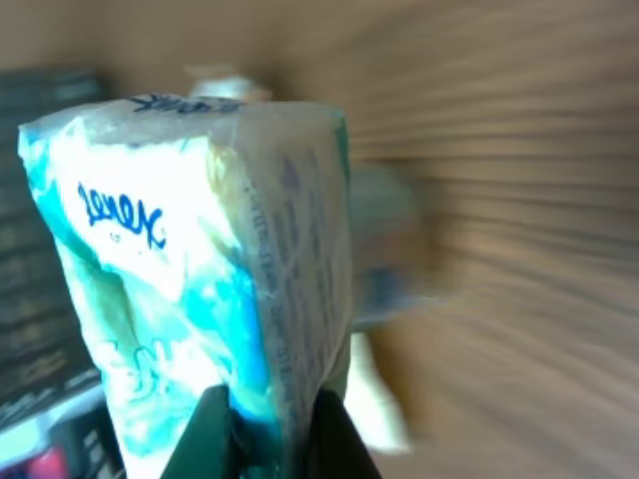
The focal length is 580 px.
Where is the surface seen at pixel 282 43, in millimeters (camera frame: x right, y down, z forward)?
(-21, -111, 321)

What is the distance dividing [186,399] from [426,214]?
167 millimetres

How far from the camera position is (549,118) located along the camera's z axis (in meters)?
0.19

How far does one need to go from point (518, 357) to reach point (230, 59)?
0.877 ft

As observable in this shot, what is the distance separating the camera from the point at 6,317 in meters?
0.57

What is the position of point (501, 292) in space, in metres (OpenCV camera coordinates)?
(0.069, 0.020, 0.225)

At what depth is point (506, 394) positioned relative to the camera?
0.24 meters

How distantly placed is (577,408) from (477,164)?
0.09 m

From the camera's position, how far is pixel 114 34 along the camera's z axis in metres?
0.65

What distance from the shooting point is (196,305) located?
0.08 m

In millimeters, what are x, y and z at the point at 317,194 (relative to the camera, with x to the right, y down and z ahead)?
(0, -7, 84)

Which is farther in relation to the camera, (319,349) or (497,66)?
(497,66)

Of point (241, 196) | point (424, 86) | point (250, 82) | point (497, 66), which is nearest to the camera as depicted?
point (241, 196)

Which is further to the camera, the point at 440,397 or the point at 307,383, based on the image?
the point at 440,397

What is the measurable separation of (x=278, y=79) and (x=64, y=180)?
0.860 feet

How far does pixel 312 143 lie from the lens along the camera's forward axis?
0.08 meters

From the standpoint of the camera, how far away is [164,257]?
0.08 m

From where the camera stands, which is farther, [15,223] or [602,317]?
[15,223]

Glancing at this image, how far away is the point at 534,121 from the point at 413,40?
65mm

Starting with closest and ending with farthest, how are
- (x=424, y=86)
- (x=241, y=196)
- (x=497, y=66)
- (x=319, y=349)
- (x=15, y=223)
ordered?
(x=241, y=196) → (x=319, y=349) → (x=497, y=66) → (x=424, y=86) → (x=15, y=223)

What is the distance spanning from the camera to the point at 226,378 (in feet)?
0.27

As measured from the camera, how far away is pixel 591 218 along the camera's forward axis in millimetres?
183

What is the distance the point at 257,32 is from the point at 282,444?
0.31 metres
